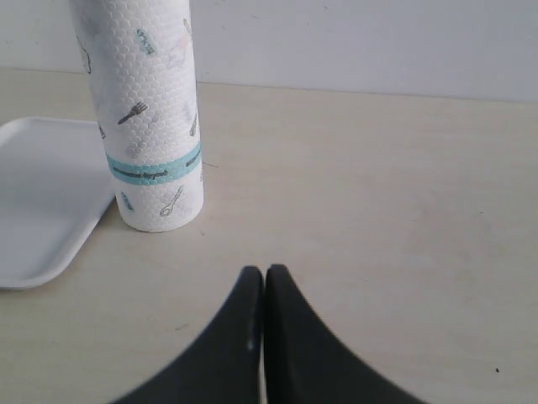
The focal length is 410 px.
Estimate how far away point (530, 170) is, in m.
0.48
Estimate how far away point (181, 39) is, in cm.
29.8
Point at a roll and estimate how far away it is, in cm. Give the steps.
Pixel: (147, 118)
Edge pixels: (96, 117), (198, 108)
Apparent span = √((198 − 96)² + (117 − 108)²) = 102 px
Actual span ≈ 7.9 cm
Distance = focal length × actual span ÷ apparent span = 410 × 7.9 ÷ 102 = 31.8 cm
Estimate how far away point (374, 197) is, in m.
0.43
